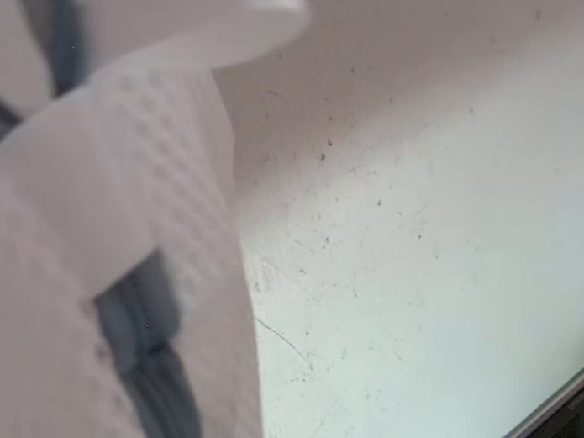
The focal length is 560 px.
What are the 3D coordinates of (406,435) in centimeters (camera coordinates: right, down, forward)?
(6.4, 12.1, 35.2)

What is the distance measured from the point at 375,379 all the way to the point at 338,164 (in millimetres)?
117

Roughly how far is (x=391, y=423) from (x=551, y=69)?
0.644 ft

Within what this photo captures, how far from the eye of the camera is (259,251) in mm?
247

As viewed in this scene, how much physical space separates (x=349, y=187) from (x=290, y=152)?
0.040 meters

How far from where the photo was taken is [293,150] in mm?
251

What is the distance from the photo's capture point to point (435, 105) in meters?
0.306

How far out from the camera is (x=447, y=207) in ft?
1.081

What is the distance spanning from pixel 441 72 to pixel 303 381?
0.149m

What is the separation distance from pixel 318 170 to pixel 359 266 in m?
0.055

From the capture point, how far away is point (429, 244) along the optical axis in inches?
12.85

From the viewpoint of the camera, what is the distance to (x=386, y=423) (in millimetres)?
335

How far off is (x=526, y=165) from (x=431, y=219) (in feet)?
0.252

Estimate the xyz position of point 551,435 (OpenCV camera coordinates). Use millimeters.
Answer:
(175, 147, 452)

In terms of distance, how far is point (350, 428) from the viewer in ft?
1.035

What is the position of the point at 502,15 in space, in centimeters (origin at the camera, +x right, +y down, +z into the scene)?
(9.3, -8.7, 32.6)

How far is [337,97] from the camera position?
262 millimetres

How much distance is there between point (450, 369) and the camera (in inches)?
14.38
